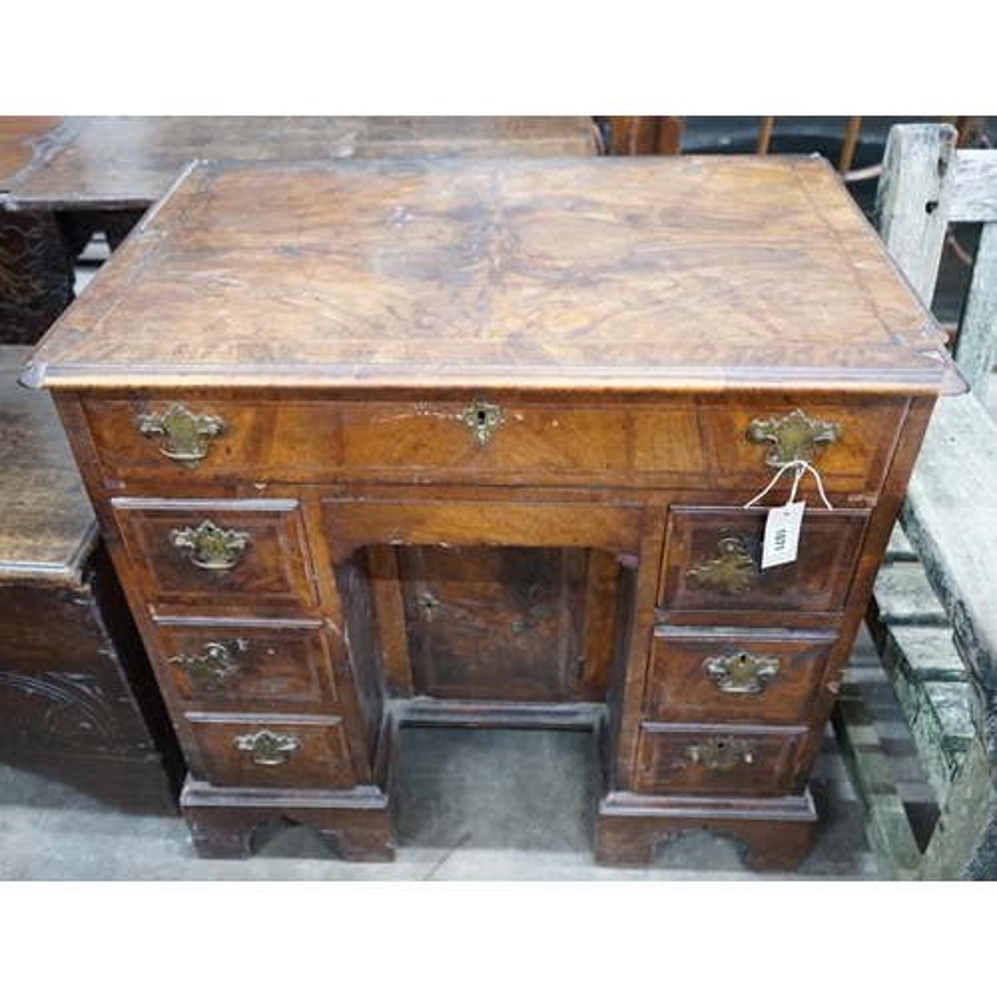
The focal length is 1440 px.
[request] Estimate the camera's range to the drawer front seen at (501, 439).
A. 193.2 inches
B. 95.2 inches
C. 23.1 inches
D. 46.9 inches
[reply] D.
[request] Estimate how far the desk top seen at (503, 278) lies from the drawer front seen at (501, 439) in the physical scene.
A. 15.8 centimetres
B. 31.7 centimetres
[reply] A.
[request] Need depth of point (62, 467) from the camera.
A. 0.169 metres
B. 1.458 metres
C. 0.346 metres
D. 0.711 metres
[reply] B.
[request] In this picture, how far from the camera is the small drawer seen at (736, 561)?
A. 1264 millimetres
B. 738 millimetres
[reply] A.
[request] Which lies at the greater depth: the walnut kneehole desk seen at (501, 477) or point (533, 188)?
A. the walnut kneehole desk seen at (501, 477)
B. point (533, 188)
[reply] B.
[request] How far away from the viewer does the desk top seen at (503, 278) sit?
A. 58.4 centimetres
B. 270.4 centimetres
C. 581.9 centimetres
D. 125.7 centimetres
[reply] D.
